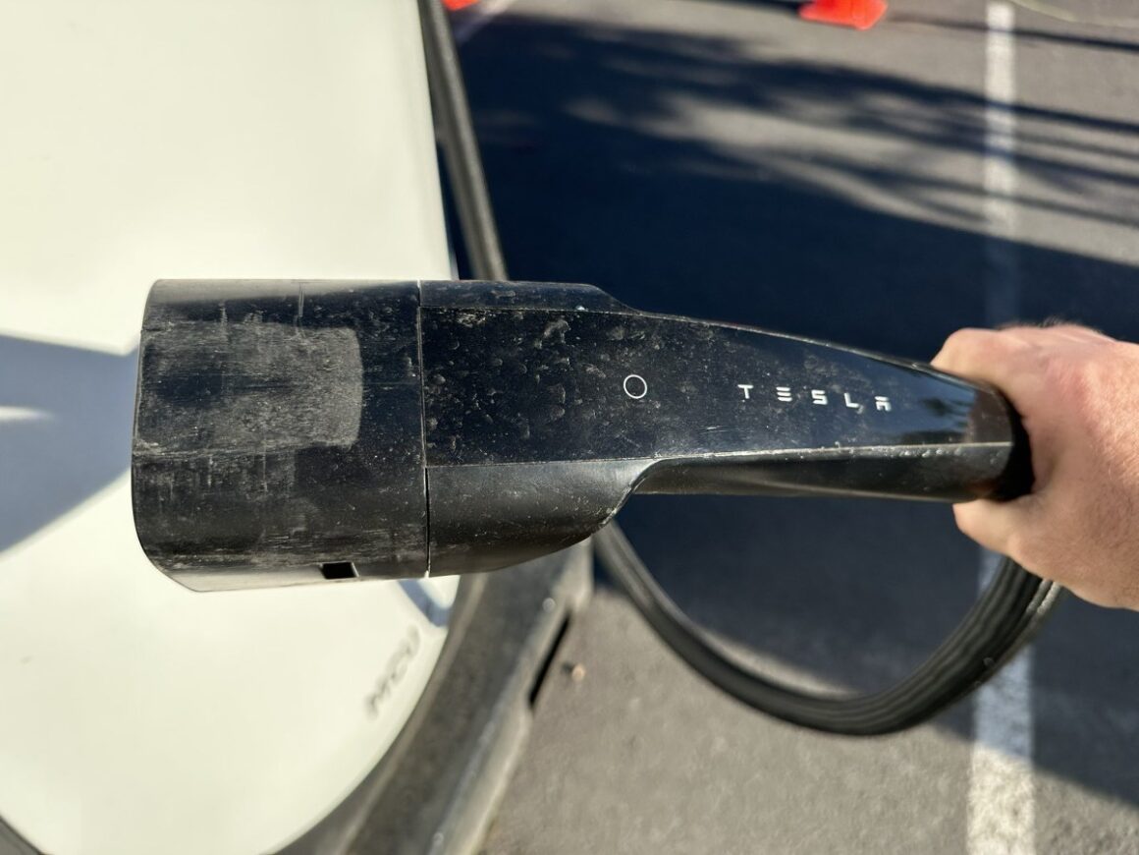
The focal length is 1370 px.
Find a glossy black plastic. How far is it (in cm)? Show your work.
Location: (503, 426)
Endpoints: (140, 432), (1015, 419)
Span in the image = √((1015 − 140)² + (432 − 419)²) = 875 px
Actual span ≈ 23.0 cm
Depth = focal length × actual span / span in the image = 1370 × 23.0 / 875 = 36.0 cm
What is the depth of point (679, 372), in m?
0.38
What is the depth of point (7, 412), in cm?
35.1
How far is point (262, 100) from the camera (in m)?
0.40
